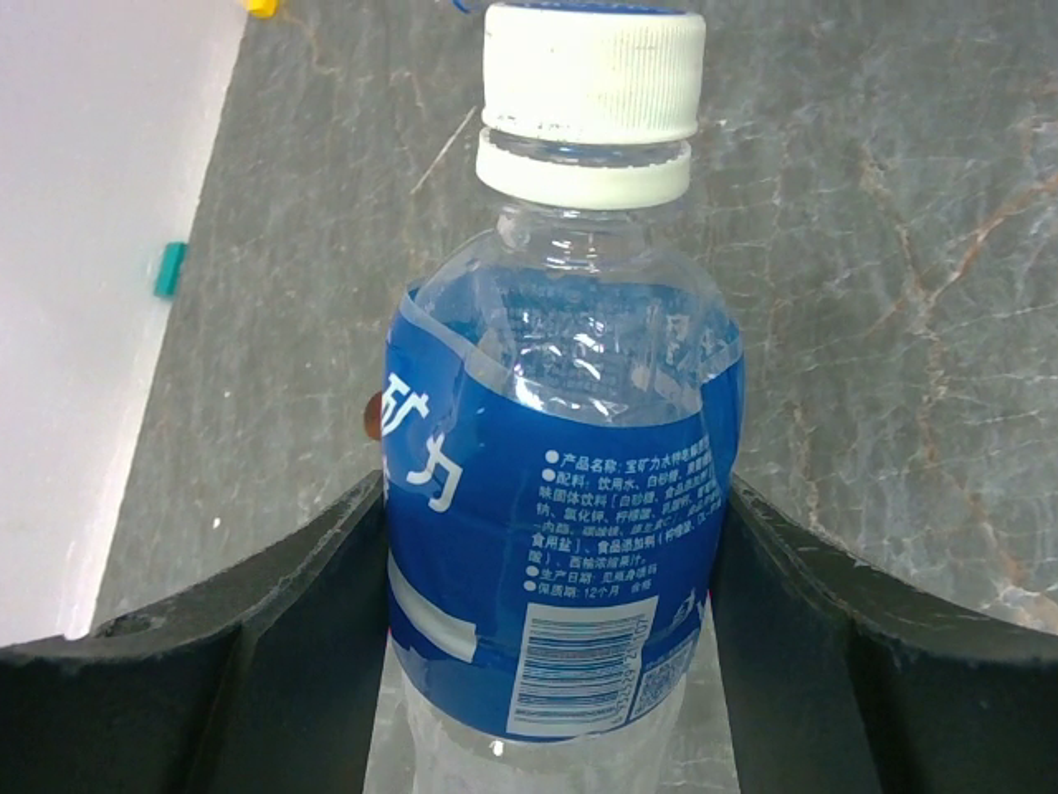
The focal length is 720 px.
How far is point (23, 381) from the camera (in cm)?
56.6
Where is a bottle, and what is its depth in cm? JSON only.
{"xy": [561, 401], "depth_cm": 9.7}
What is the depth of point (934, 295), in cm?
27.7
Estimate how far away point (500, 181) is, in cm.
9.8
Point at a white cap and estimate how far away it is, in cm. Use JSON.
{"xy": [595, 66], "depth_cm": 8.6}
